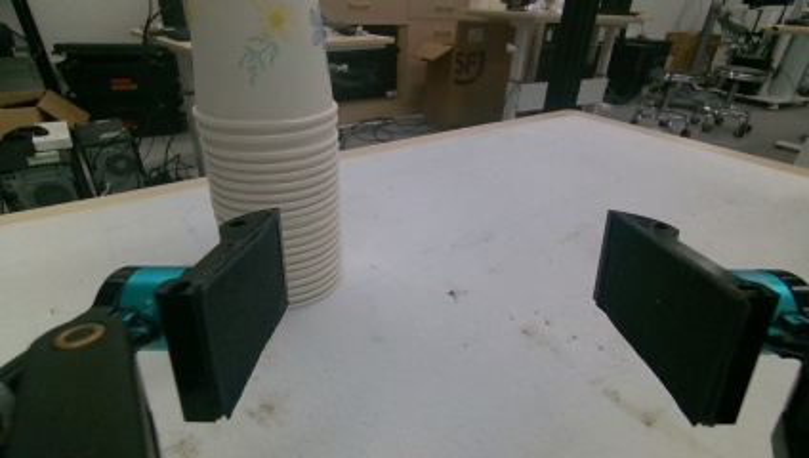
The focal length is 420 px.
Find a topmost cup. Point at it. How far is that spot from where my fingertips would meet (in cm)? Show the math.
Where the fingertips would meet: at (443, 251), depth ≈ 11.2 cm
Topmost cup: at (262, 81), depth ≈ 18.3 cm
Forward = object depth - fingertip depth = 18.3 - 11.2 = 7.1 cm
Right of the fingertips ≈ -7.3 cm
Down from the fingertips ≈ -7.1 cm
Total distance = √(forward² + right² + down²) = √(7.1² + (-7.3)² + (-7.1)²) = 12.4 cm
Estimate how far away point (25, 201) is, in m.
1.13
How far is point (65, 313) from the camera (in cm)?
22.5
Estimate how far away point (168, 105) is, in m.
2.39
